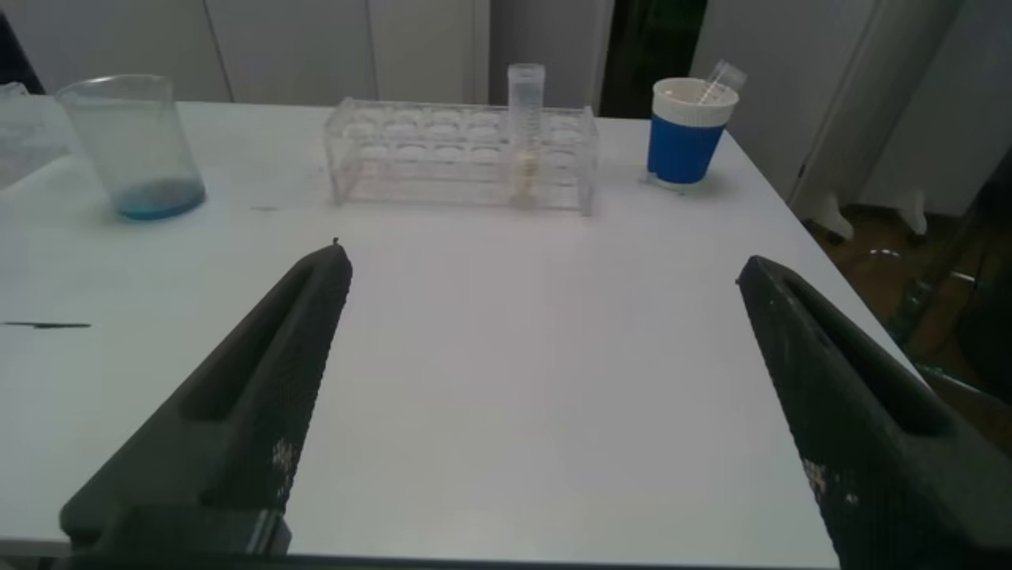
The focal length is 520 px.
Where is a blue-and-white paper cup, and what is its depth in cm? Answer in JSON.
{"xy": [687, 124], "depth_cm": 47.2}
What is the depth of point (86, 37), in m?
1.213
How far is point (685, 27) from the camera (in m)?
2.437
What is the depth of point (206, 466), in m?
0.067
